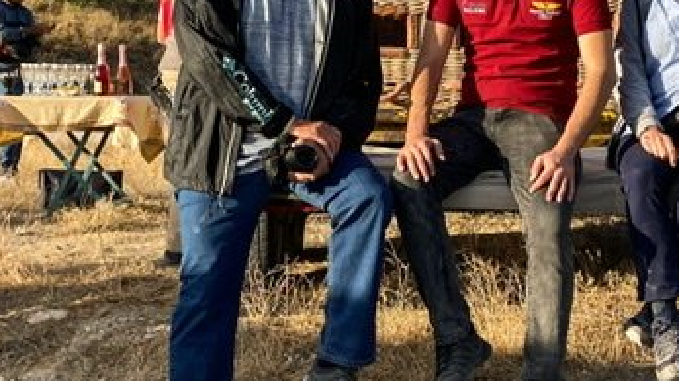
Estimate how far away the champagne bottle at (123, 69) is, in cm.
828.5
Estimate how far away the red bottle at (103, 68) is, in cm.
771.3
